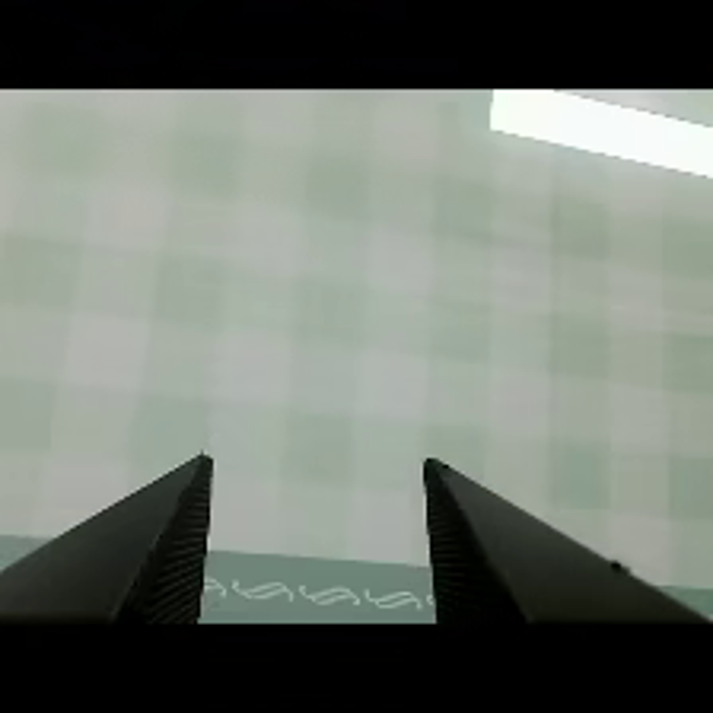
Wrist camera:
Input: How far into the scene is point (631, 396), counting from the camera (centimetres)?
Output: I'd say 46.3 cm.
Input: How far into the scene is point (689, 122), counting from the camera (centimetres)?
Output: I'd say 51.7 cm.
Input: How far into the scene is point (555, 227), counting from the camera (centimetres)?
Output: I'd say 47.7 cm.
Input: How far into the scene is point (354, 399), counting from the camera (centimetres)?
Output: I'd say 42.4 cm.
Input: How far into the scene is point (144, 275), counting from the camera (centimetres)?
Output: I'd say 41.3 cm.
Input: How far into the scene is point (52, 132), counting from the camera (centimetres)?
Output: I'd say 41.9 cm.
